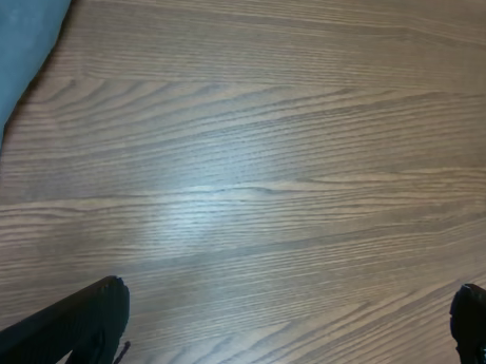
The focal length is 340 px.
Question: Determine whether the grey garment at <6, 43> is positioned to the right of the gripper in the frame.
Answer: no

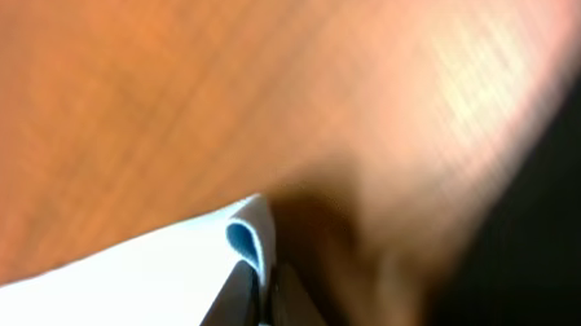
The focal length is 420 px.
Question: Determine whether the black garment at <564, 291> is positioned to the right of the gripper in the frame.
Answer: yes

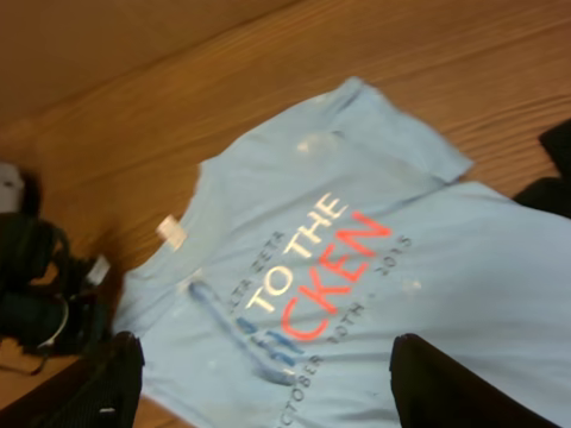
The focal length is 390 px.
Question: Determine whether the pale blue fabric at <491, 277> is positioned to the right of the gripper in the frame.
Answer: yes

